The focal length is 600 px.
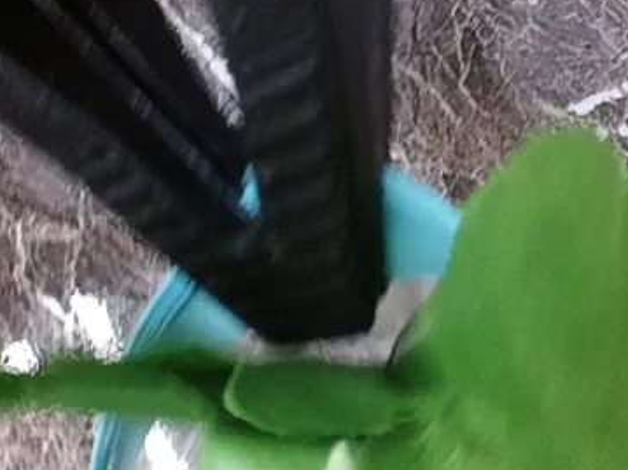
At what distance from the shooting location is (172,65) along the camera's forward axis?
72 mm

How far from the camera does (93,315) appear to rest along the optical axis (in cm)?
22.1

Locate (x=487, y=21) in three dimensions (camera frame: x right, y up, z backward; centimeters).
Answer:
(7.3, 9.1, -23.7)

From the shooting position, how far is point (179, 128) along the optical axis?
0.220 ft

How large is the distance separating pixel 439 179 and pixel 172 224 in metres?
0.170

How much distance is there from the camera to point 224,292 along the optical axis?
66 mm

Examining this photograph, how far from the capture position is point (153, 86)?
6.8 centimetres

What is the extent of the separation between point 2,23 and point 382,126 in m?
0.042

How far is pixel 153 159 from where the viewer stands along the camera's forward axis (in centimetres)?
6.1

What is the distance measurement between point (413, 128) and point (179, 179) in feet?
0.580

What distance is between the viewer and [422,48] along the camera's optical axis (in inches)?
9.31

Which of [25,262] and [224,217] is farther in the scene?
[25,262]

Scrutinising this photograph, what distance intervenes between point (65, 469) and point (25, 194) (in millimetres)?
116

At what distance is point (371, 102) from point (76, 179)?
0.034 meters

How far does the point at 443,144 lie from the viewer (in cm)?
22.3

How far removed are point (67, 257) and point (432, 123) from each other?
0.510ft

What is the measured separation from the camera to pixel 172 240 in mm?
64

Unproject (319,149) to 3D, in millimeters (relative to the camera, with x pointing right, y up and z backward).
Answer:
(0, 7, -51)

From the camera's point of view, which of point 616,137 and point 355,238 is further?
point 616,137

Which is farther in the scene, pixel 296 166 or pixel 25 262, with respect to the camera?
pixel 25 262

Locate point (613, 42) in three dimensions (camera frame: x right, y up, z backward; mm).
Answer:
(129, 82, -227)
